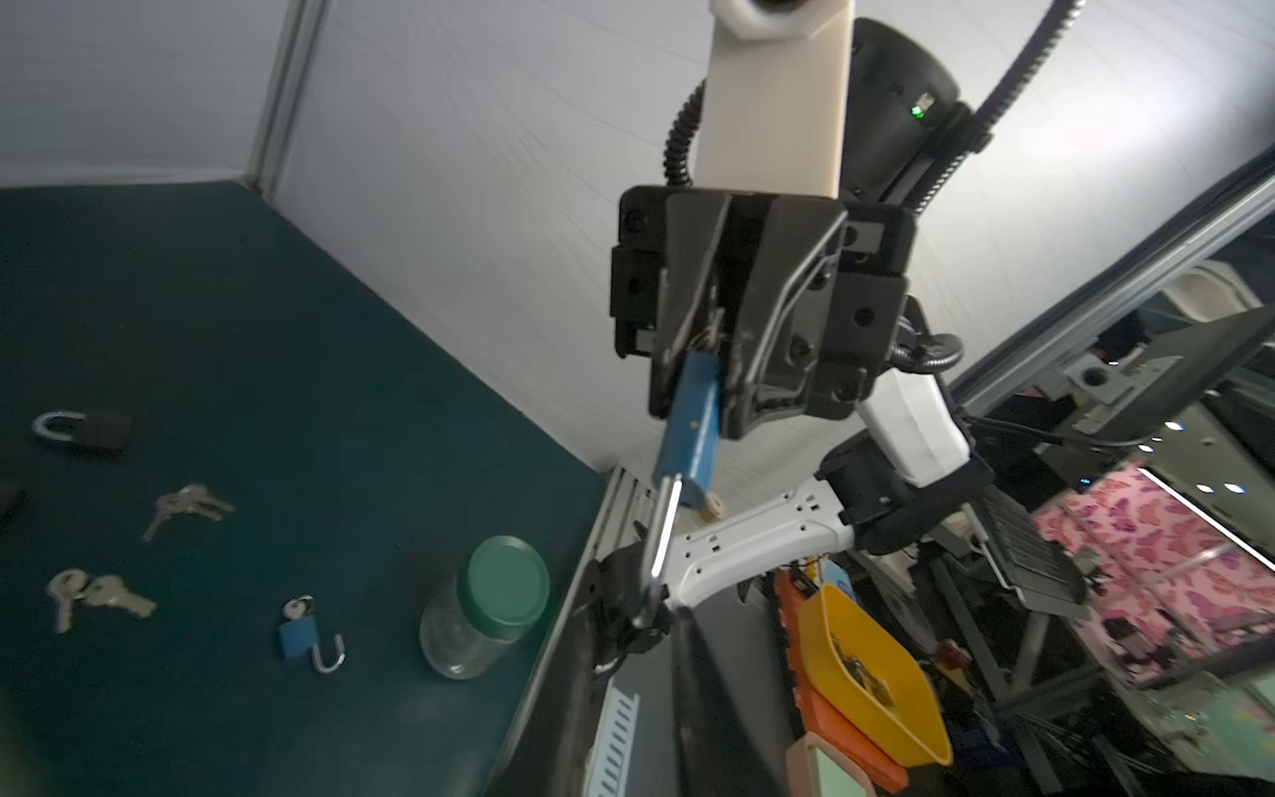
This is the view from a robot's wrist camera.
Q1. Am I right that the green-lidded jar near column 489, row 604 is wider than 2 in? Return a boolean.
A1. true

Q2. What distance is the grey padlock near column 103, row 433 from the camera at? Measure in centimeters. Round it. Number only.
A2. 37

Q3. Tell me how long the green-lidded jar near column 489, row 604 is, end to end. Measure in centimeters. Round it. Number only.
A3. 14

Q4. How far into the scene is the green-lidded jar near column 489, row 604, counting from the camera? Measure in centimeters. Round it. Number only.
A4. 37

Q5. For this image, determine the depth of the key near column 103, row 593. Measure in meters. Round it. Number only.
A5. 0.32

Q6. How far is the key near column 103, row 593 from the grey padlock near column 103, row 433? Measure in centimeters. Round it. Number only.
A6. 13

